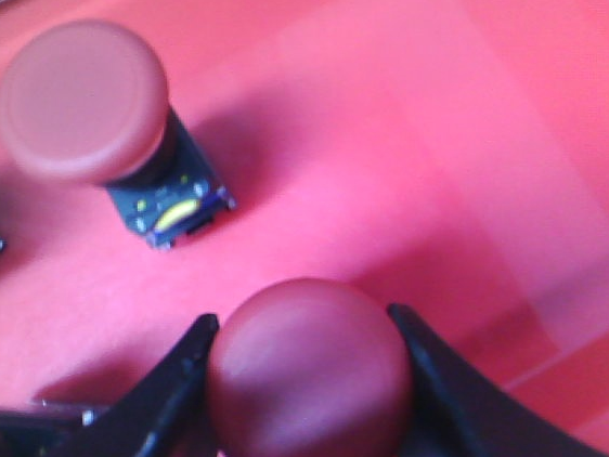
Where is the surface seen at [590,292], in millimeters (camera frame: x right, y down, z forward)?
(88, 20, 167)

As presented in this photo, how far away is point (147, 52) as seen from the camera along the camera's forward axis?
0.118 metres

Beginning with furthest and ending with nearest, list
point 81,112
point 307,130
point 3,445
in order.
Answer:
point 307,130
point 3,445
point 81,112

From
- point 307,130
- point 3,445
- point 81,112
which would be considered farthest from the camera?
point 307,130

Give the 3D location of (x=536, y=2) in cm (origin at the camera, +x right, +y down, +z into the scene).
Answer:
(8.3, -8.1, 19.1)

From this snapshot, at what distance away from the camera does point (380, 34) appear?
0.636 ft

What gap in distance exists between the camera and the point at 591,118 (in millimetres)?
180

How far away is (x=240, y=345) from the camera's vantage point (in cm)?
8.7

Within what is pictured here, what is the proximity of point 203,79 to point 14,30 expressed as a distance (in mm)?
80

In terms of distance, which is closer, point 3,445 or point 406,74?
point 3,445

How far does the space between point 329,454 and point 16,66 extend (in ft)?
0.334

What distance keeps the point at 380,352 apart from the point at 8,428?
0.347 feet

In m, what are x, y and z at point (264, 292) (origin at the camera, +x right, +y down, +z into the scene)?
(-0.007, 0.011, 0.095)

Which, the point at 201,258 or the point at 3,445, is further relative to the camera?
the point at 201,258

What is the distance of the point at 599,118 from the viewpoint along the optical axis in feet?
0.589

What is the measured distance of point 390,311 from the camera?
0.102m

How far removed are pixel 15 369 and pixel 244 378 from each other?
0.127m

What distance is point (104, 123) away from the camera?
112mm

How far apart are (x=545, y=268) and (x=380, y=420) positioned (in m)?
0.118

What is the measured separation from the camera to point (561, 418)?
14.1cm

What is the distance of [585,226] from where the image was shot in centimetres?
17.2

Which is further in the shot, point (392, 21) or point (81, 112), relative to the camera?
point (392, 21)

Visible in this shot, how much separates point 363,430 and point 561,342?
10.7 centimetres
